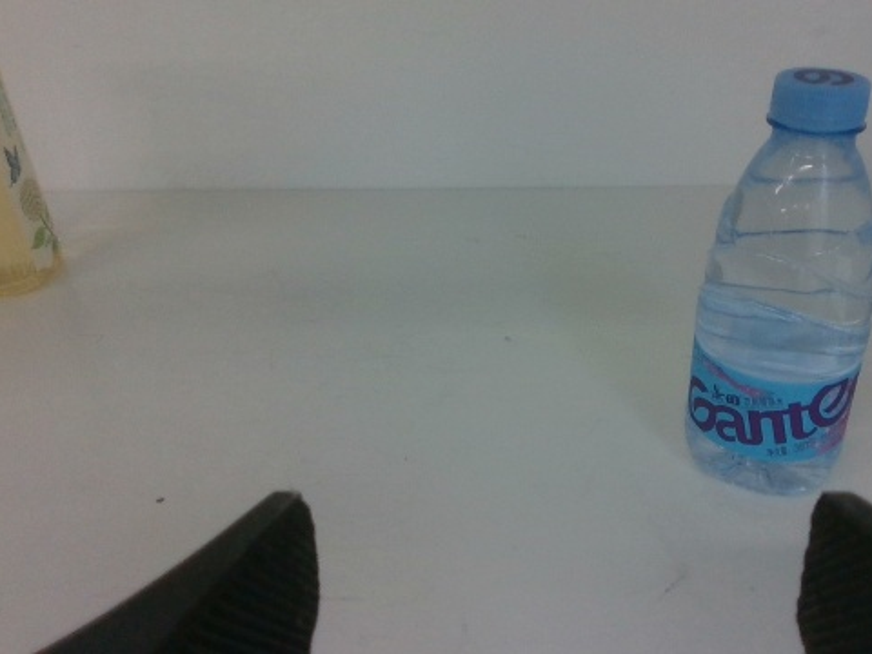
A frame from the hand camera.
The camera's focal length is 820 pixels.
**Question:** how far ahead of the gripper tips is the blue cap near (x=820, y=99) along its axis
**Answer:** 171 millimetres.

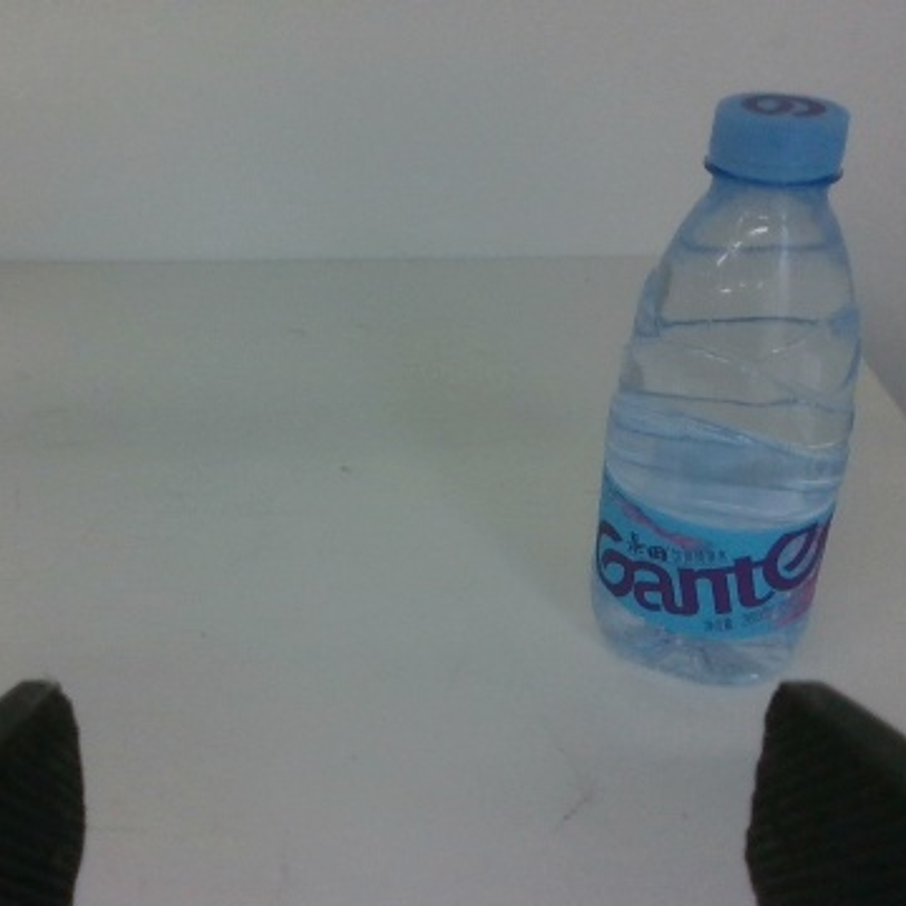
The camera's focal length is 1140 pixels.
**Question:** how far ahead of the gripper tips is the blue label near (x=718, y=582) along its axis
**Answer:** 183 millimetres.

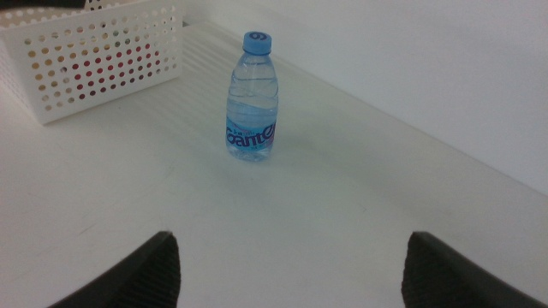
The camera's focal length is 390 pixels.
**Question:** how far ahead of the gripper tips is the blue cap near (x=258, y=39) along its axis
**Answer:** 333 millimetres.

